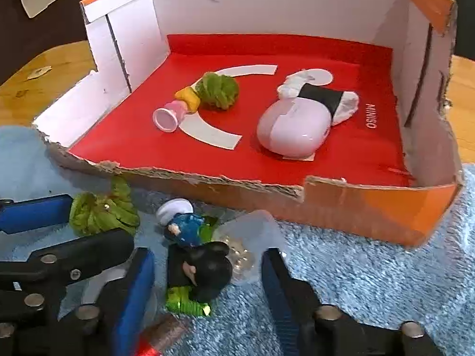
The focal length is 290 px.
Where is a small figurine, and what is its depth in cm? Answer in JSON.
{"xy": [188, 229], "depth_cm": 14.2}
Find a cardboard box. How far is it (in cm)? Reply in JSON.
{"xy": [386, 175], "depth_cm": 15.6}
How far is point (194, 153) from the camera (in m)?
0.21
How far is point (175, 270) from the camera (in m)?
0.14
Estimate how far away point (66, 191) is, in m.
0.21
